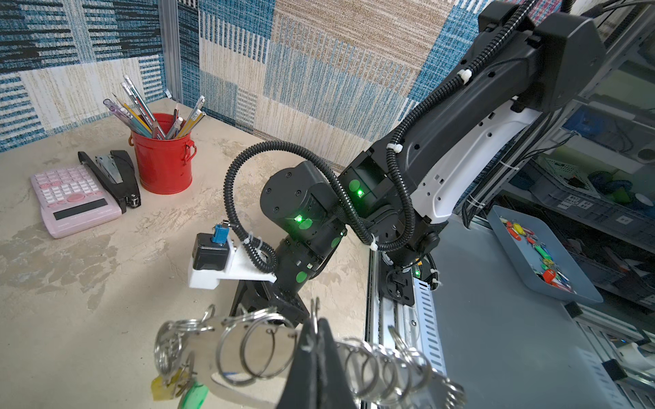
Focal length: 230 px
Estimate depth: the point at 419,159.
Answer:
About 262 millimetres.
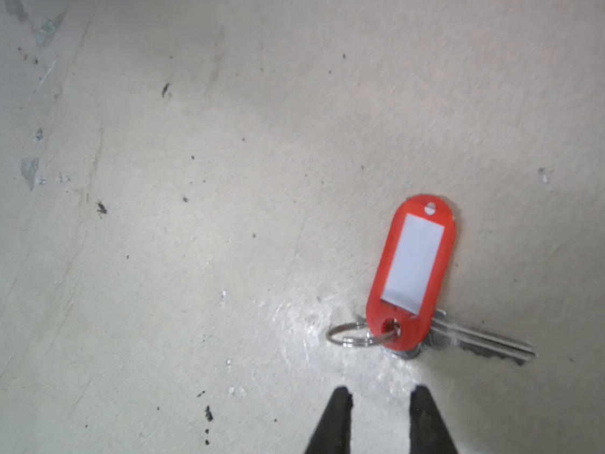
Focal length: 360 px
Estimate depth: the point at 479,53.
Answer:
About 104 millimetres.
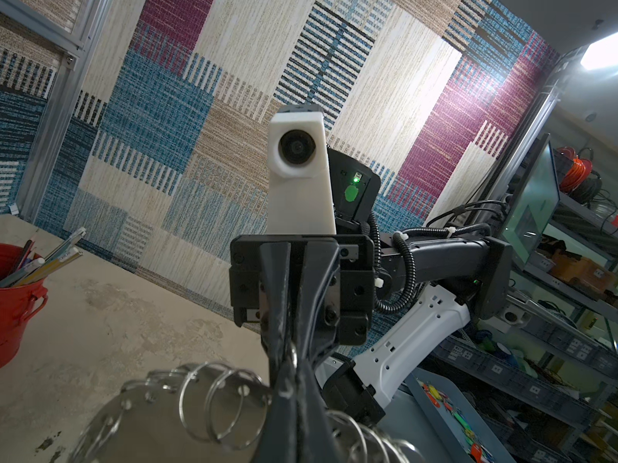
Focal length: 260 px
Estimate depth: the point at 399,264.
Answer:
About 317 millimetres.
